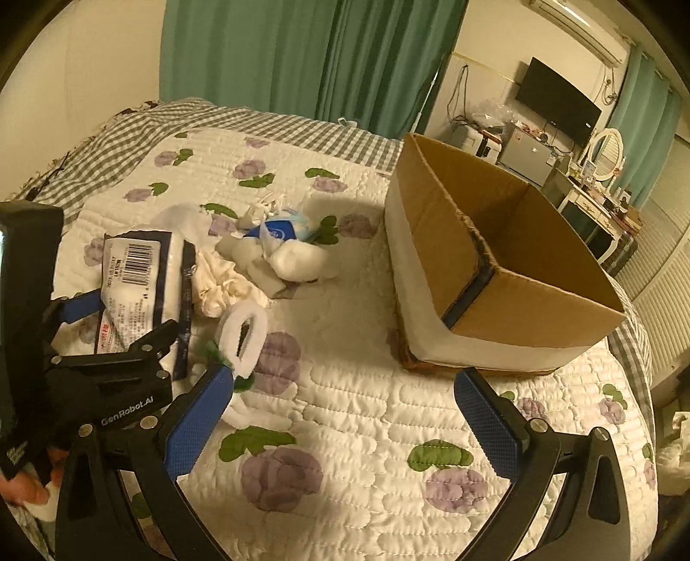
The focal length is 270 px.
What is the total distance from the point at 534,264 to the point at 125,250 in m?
0.392

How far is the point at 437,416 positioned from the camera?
0.169 meters

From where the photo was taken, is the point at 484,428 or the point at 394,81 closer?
the point at 484,428

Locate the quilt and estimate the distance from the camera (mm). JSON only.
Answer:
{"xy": [345, 414], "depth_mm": 164}

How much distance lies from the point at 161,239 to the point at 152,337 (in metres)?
0.067

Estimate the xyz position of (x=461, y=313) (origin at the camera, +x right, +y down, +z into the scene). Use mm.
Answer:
(60, 12, 128)

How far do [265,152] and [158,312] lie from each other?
12.30 inches

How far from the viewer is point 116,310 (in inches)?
5.00

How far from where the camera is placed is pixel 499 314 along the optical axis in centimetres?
12.3

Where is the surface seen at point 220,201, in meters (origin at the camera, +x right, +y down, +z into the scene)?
(-0.155, -0.110, 0.294)

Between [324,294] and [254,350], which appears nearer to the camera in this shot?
[254,350]

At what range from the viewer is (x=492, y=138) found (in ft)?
4.239

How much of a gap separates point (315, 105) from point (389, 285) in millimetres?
2138

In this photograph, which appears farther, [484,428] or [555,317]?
[555,317]

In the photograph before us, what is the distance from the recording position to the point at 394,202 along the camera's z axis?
0.791 feet

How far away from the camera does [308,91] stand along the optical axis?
5.059 ft

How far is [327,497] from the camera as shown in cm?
11.5

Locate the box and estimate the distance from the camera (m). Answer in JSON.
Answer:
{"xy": [496, 268], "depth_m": 0.105}

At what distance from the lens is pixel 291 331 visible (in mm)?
193
